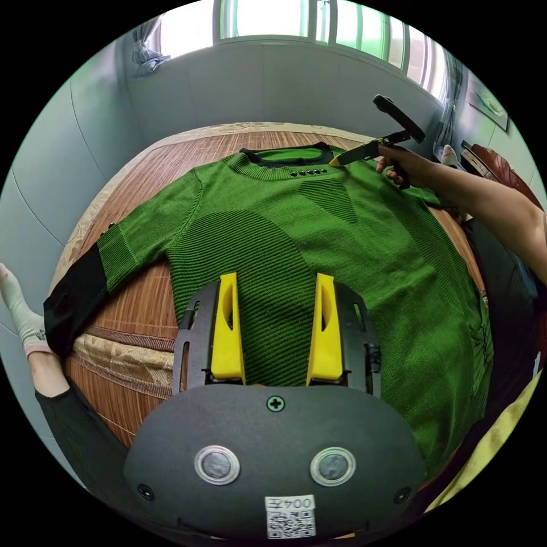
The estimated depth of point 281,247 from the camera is 19 cm.
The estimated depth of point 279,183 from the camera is 26 cm.
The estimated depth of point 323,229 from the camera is 21 cm.
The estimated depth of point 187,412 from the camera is 4 cm.
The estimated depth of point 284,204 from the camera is 23 cm.
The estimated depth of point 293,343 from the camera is 14 cm.
